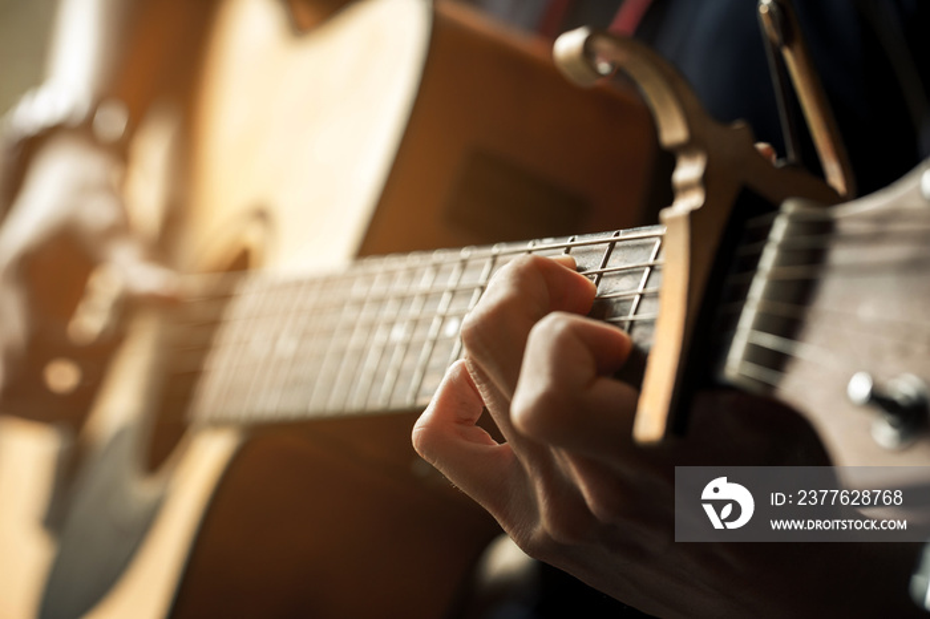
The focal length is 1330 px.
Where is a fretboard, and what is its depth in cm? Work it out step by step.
Position in the image: (389, 326)
Edge pixels: (198, 381), (660, 258)
Apparent span = √((660 - 198)² + (381 - 258)²) = 478 px
Physical span ≈ 24.0 cm
Distance from the camera = focal length · physical span / apparent span = 1330 · 24.0 / 478 = 66.8 cm
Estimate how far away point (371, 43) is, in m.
0.872
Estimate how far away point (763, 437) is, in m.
0.455
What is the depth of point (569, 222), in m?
0.793
